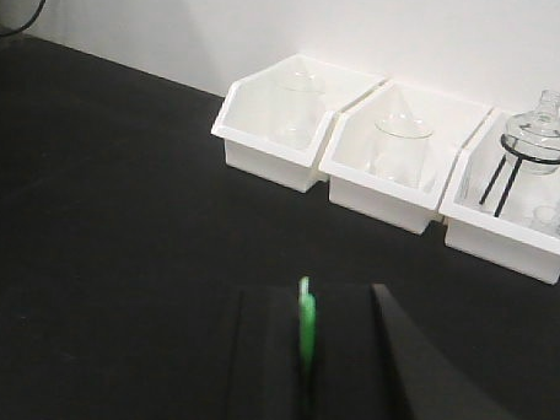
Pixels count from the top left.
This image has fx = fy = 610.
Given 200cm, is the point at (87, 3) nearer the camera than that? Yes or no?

Yes.

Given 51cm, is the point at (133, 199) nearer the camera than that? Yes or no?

No.

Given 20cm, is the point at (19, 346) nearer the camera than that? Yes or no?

No.

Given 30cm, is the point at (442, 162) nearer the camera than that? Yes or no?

No.

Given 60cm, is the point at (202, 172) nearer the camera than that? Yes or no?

No.

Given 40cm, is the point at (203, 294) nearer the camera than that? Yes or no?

No.

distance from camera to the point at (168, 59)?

About 109cm.

